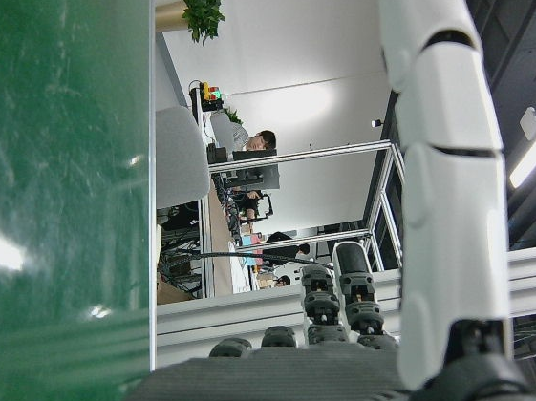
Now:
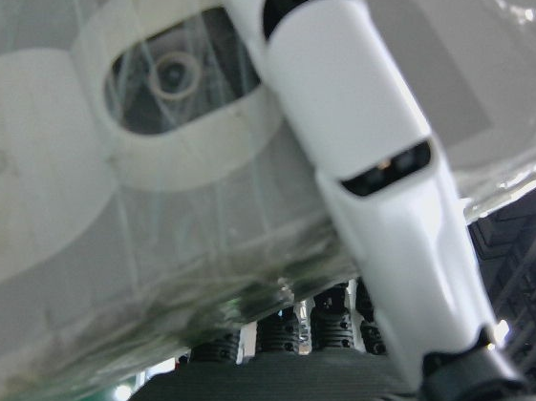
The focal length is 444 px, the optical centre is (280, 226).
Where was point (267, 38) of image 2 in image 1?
moved
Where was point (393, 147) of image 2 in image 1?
moved
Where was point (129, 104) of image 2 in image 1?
out of view
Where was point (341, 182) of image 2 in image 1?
moved
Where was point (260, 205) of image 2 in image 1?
out of view
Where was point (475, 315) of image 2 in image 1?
moved
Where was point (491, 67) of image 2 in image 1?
out of view
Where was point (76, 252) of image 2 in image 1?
out of view
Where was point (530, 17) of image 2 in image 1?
out of view
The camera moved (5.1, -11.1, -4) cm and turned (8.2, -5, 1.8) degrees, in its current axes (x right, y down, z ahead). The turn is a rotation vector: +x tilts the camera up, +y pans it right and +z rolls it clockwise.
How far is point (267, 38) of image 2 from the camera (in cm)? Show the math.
Same point in image 1: it moved, so can't triangulate
Depth by eye ≈ 7.9 cm
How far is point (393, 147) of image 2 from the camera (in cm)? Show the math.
Same point in image 1: it moved, so can't triangulate
Depth by eye ≈ 7.1 cm
